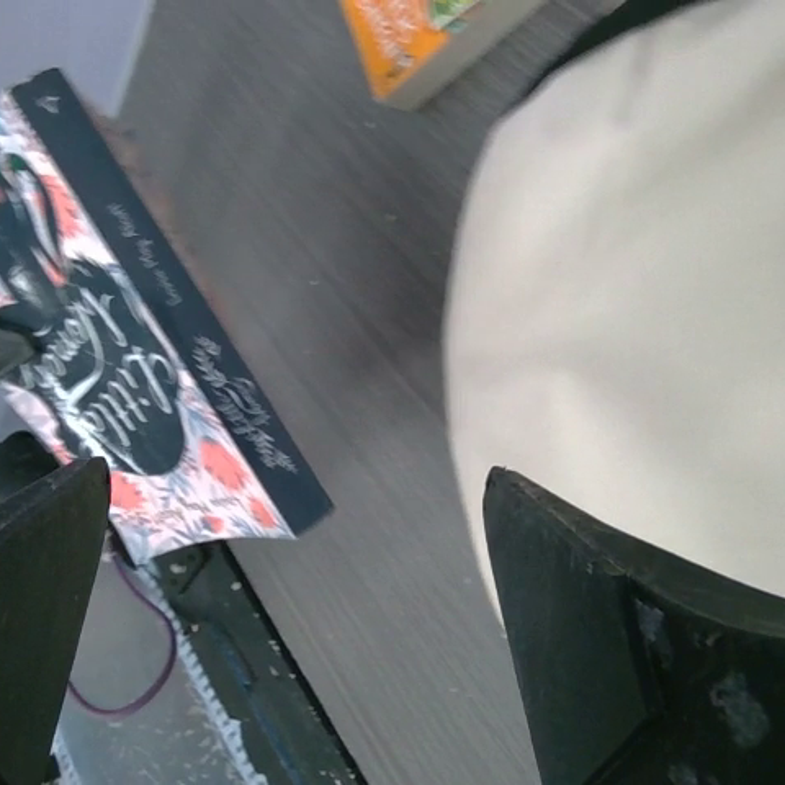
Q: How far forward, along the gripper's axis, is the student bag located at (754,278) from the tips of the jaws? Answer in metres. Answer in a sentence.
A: In the pointing direction, the distance still to close between the jaws and the student bag located at (754,278) is 0.105 metres.
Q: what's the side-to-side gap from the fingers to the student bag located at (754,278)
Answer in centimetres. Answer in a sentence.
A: The TCP must translate sideways to align with the student bag located at (754,278), by 15.8 centimetres right.
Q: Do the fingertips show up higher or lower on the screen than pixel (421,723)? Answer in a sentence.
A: In the image, the fingertips appear higher than pixel (421,723).
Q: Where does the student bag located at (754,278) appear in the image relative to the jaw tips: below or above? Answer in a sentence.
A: In the image, the student bag located at (754,278) is above the jaw tips.
